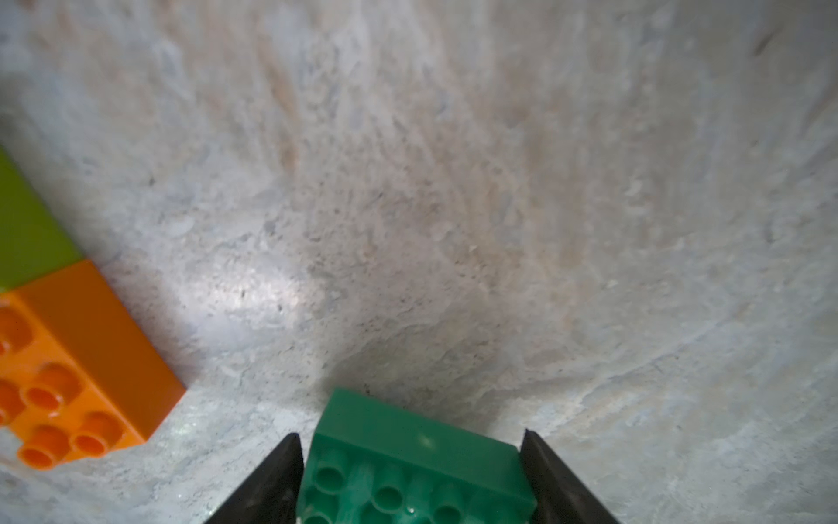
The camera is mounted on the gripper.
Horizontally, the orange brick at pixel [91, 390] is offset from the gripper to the left.
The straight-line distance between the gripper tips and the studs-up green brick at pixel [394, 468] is 1.7 cm.
